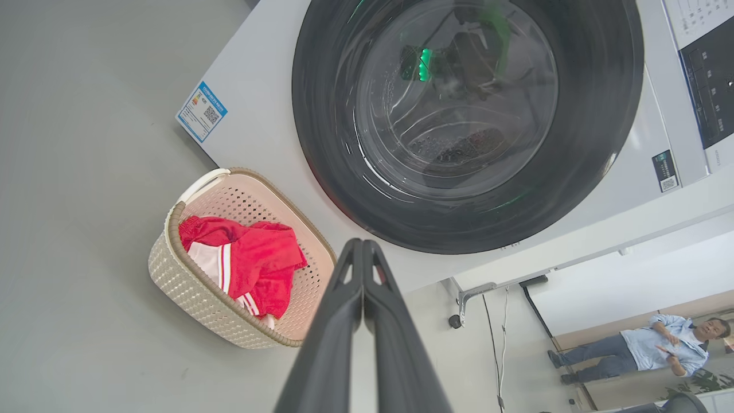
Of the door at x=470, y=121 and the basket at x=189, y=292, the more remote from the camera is the door.
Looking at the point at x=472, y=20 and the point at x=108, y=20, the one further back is the point at x=108, y=20.
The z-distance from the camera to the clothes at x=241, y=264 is 435 mm.
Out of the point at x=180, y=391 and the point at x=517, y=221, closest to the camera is the point at x=180, y=391.
